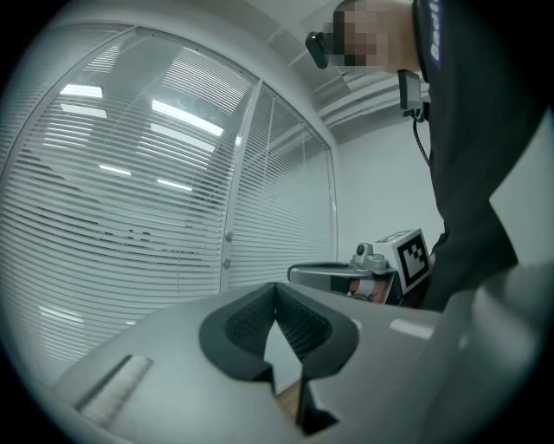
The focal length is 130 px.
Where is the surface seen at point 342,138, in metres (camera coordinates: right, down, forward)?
(0.831, -1.024, 1.394)

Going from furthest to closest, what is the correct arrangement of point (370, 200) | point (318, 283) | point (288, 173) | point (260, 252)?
point (370, 200)
point (288, 173)
point (260, 252)
point (318, 283)

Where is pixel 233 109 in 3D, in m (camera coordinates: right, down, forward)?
(-0.232, -0.590, 0.563)

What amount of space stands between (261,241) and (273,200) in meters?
0.225

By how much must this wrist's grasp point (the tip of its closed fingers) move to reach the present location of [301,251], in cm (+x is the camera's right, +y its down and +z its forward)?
(14.3, 14.1, 65.3)

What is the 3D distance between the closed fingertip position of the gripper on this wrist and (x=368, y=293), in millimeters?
102

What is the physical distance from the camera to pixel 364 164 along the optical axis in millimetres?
1162

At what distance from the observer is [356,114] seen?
1100mm

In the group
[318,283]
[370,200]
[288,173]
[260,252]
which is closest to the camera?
[318,283]

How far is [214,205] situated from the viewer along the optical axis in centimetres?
47.6

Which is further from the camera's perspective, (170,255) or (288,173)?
(288,173)

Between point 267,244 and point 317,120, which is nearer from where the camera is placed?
point 267,244

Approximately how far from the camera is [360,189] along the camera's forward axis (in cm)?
115.6

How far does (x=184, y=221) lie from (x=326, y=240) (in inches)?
36.82

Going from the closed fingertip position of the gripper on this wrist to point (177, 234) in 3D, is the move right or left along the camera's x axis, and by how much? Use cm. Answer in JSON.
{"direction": "left", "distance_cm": 34.1}

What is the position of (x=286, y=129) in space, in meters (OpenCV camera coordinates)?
(0.078, -0.667, 0.859)

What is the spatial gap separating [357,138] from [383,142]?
0.327m

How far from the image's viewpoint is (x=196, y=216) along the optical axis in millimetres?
427

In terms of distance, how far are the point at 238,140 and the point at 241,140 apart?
0.017 m

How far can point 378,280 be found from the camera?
0.119 meters

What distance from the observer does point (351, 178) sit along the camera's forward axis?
124.6cm

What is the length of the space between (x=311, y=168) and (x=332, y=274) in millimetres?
982

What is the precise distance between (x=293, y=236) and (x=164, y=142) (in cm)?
74.3

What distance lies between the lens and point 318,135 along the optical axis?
3.691ft

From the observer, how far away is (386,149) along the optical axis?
101.3cm

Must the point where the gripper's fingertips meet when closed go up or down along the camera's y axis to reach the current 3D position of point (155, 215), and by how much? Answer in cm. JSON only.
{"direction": "up", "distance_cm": 6.6}

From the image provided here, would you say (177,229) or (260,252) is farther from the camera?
(260,252)
